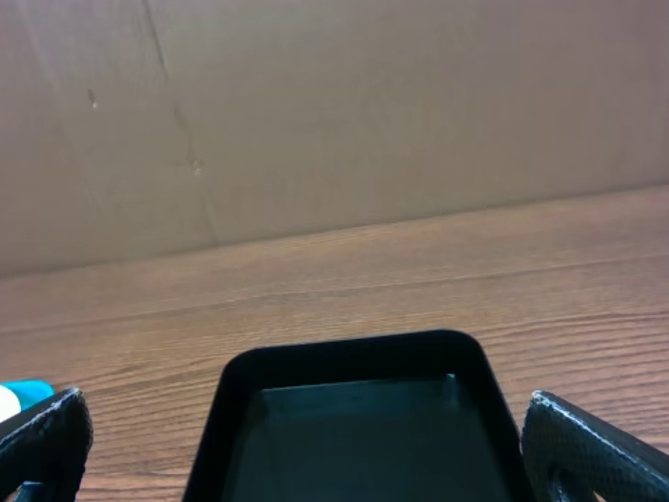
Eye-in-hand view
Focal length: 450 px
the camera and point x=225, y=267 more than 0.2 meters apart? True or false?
True.
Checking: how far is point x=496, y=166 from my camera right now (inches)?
22.9 inches from the camera.
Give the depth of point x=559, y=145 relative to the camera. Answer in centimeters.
It's about 57.1 centimeters away.
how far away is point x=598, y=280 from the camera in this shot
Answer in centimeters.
Its depth is about 44.1 centimeters.
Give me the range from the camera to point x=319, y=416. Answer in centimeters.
Roughly 33.4 centimeters from the viewpoint.
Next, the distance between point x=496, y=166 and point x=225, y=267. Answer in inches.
Best guess: 14.5 inches.
